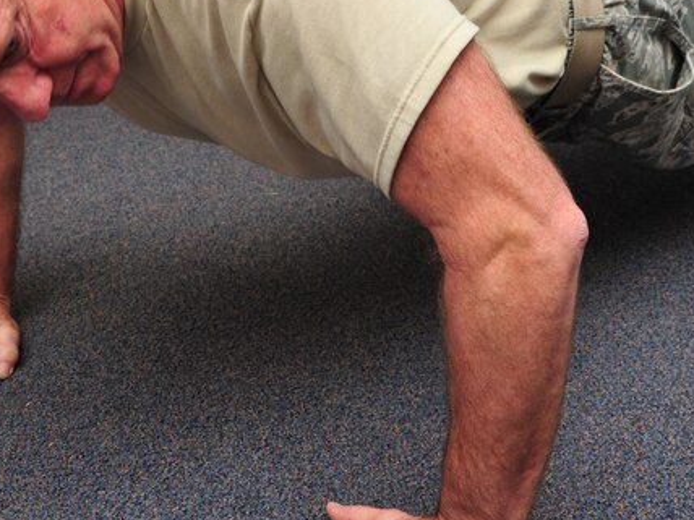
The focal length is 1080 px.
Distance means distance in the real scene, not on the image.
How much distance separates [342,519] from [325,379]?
22cm

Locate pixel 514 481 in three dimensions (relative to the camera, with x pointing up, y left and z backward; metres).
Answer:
(-0.15, -0.12, -0.77)

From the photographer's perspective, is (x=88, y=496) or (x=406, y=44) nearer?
(x=406, y=44)

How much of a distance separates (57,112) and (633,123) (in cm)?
112

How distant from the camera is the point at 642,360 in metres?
1.10

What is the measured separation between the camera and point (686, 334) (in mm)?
1136

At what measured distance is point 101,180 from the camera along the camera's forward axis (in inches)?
62.8

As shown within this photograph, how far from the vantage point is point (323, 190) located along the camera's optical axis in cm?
151

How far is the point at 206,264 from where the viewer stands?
134cm

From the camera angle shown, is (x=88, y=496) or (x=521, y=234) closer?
(x=521, y=234)

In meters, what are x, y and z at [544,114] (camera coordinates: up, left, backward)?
(0.15, -0.20, -1.08)

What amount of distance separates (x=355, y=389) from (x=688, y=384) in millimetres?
322

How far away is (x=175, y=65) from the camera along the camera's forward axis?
88 cm

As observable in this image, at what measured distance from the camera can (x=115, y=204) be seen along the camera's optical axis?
1.52 meters

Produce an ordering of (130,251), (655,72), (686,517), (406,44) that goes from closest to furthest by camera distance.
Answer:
(406,44) → (686,517) → (655,72) → (130,251)

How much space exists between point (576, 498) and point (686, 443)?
0.13m

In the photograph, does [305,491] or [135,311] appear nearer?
[305,491]

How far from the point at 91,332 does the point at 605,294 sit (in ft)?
1.89

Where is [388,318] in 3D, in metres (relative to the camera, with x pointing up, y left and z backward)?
(-0.06, -0.05, -1.20)

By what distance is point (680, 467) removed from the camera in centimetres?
95

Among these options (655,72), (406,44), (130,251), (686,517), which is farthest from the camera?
(130,251)

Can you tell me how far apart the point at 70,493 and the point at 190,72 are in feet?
1.28

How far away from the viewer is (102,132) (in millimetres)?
1776
